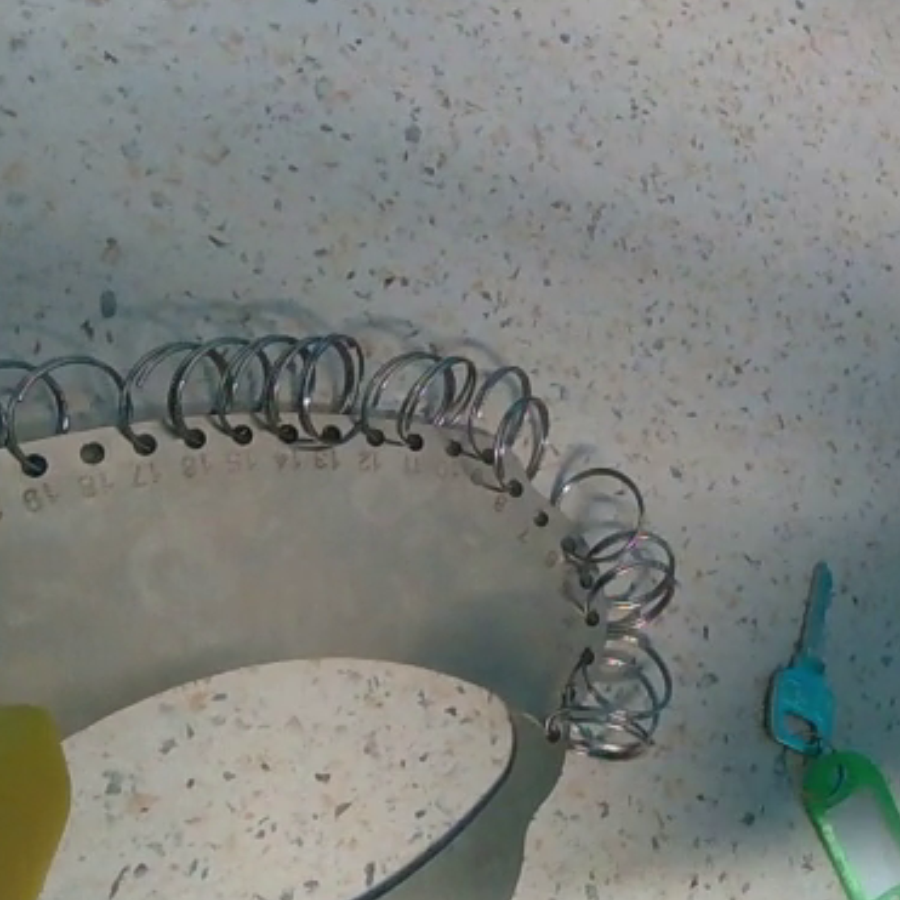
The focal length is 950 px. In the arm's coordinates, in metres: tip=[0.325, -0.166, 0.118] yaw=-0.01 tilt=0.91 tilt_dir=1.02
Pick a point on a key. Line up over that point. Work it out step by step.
Key: pixel (801, 687)
Where the gripper would land: (219, 715)
Gap right in the image ≈ 0.155 m
Gap up in the image ≈ 0.005 m
Image right, in the arm's axes = (cos(yaw), sin(yaw)) = (cos(-0.01), sin(-0.01)) = (1.000, -0.010)
Image up, in the arm's axes = (-sin(yaw), cos(yaw)) = (0.010, 1.000)
Move = gap right * image right + gap up * image up = 0.155 * (1.000, -0.010) + 0.005 * (0.010, 1.000) = (0.155, 0.003) m
New position = tip + move = (0.325, -0.166) + (0.155, 0.003) = (0.480, -0.163) m
Distance to move = sqrt(0.155^2 + 0.003^2) = 0.155 m
Lined up before the move (within 0.02 m)? 0.155 >= 0.02, so no
